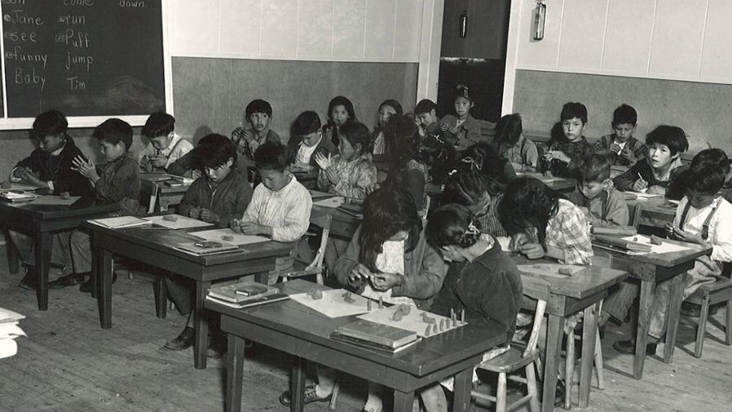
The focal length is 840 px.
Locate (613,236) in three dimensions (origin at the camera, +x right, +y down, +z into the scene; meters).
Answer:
(1.40, 0.17, 4.74)

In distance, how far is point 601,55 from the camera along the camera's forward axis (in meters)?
8.26

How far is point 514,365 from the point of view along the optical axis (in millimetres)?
3491

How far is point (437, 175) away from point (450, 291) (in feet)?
10.9

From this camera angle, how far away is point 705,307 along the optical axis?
16.1 ft

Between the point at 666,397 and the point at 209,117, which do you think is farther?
the point at 209,117

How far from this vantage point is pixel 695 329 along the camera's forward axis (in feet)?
18.1

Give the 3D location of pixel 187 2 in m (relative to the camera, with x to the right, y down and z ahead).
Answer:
(-1.57, -1.78, 7.39)

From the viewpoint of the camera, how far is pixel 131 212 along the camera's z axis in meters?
5.63

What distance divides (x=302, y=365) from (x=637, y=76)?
18.3 feet

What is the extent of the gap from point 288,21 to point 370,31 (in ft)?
4.02

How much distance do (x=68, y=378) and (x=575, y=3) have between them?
6235 mm

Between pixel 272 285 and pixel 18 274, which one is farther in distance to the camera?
pixel 18 274

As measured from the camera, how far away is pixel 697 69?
25.3 ft

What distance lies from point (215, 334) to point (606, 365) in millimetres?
2221

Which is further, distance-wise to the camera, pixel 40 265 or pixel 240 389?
pixel 40 265

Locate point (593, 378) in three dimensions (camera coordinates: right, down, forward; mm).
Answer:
(1234, 932, 4512)

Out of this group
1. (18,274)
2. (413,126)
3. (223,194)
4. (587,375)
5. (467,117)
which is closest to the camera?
(587,375)

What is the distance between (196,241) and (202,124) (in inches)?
145

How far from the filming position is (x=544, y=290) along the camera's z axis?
3.58m

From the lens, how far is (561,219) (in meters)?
4.20

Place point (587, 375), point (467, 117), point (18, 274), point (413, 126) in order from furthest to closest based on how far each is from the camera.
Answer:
1. point (467, 117)
2. point (413, 126)
3. point (18, 274)
4. point (587, 375)

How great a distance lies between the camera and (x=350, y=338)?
285 centimetres
